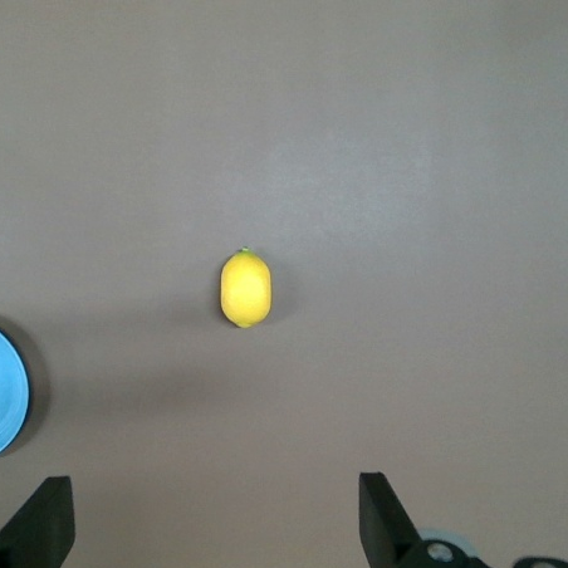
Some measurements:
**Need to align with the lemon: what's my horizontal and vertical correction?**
right by 0.009 m, then up by 0.050 m

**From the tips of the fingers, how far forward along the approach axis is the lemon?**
0.374 m

